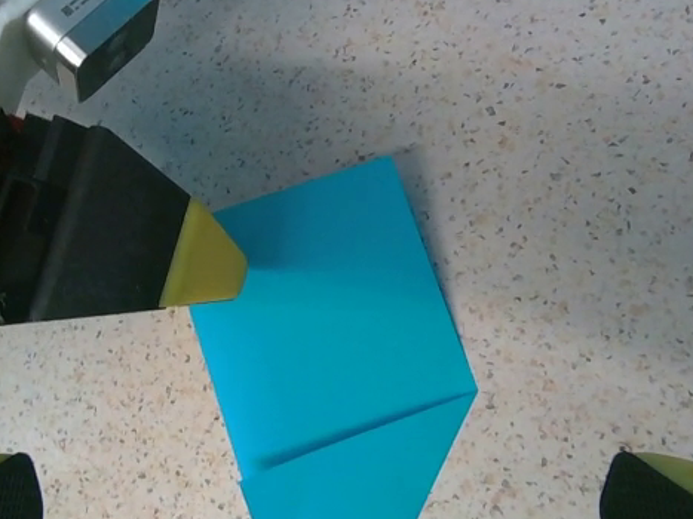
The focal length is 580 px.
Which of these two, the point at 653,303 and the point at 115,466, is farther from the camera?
the point at 115,466

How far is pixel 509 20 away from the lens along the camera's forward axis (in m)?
0.26

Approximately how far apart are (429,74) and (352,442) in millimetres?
164

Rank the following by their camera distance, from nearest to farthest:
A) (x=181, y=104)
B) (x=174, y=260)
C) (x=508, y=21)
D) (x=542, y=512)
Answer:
(x=174, y=260), (x=542, y=512), (x=508, y=21), (x=181, y=104)

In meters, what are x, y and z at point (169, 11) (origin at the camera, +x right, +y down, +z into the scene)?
(-0.103, -0.145, 0.334)

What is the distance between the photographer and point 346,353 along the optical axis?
0.808ft

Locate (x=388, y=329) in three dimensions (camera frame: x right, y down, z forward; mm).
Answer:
(17, 29, 243)

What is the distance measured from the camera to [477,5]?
0.26 meters

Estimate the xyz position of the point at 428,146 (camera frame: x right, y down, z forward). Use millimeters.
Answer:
(35, -49, 257)

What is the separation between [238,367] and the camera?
26.2 centimetres

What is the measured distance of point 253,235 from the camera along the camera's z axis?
0.28m

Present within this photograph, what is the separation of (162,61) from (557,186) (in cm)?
22.6

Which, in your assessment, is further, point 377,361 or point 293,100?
point 293,100

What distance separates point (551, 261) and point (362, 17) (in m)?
0.15

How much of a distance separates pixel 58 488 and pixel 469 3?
0.31 m

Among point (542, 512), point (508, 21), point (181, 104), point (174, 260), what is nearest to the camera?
point (174, 260)

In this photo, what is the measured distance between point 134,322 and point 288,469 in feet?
0.37

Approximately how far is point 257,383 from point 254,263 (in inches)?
2.20

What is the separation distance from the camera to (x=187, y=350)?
0.28 m

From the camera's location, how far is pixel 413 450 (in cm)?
22.8

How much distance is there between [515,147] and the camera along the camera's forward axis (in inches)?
9.56

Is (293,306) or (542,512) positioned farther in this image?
(293,306)

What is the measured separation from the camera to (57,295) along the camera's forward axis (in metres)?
0.16
